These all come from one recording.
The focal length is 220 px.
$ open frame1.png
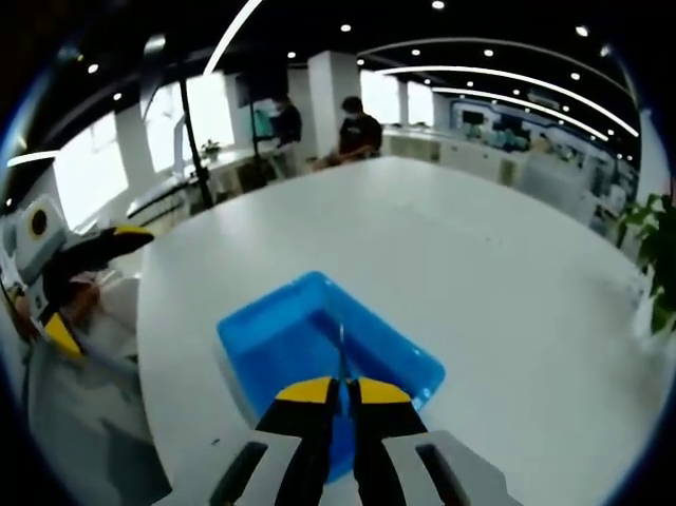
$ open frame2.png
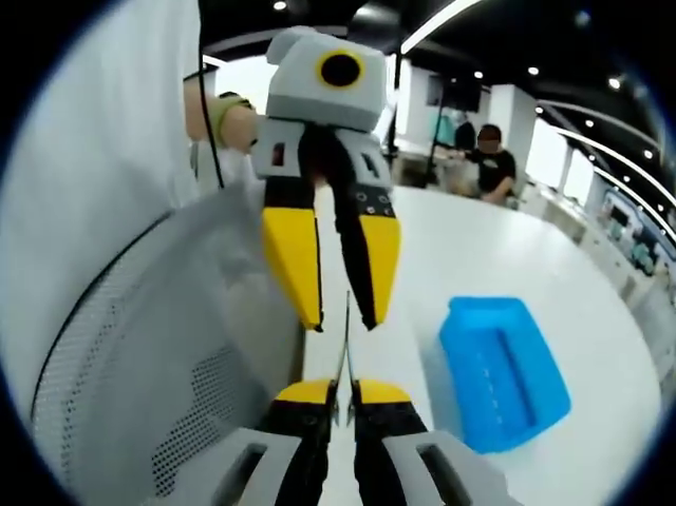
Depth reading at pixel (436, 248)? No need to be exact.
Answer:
Roughly 0.4m.
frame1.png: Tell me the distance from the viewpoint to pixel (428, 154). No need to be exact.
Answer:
Roughly 2.7m.
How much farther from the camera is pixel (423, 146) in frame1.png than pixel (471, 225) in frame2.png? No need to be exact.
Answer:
2.1m.
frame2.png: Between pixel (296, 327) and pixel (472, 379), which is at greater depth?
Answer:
Pixel (296, 327).
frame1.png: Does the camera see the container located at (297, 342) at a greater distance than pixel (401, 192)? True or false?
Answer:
False.
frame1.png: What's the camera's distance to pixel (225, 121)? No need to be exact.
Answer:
Roughly 2.8m.
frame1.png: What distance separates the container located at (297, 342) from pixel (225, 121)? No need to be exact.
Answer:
Roughly 4.1m.
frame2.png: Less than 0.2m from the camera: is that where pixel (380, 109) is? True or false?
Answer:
True.
